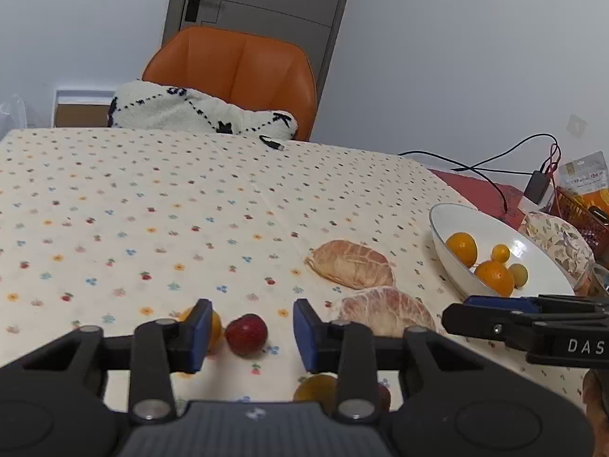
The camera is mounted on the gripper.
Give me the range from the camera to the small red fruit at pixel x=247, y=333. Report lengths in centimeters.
18.5 cm
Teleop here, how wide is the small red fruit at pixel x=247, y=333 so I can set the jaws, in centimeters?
2.3 cm
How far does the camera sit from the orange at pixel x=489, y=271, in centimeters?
26.2 cm
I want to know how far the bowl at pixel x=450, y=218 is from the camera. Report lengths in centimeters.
36.4 cm
